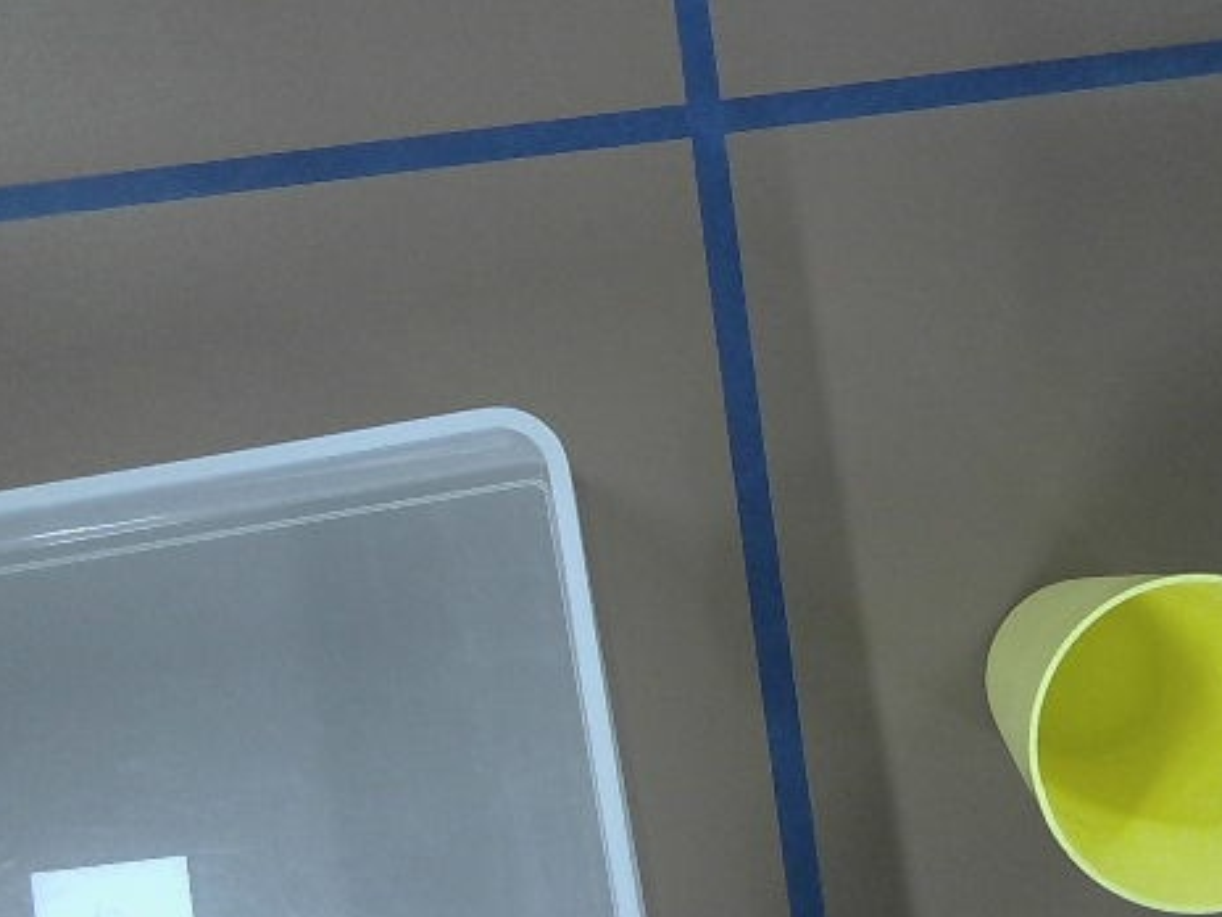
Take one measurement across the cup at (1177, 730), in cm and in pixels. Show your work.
Actual span: about 8.9 cm
Opposite edges: (1177, 575), (1177, 913)
Apparent span = 913 - 575 = 338 px
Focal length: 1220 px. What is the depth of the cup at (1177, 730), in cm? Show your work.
Depth = focal length * actual span / apparent span = 1220 * 8.9 / 338 = 32.1 cm
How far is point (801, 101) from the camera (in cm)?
36.7
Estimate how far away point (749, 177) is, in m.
0.368
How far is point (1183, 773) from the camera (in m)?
0.328
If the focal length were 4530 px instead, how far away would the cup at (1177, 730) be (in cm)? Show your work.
Depth = focal length * actual span / apparent span = 4530 * 8.9 / 338 = 119.3 cm
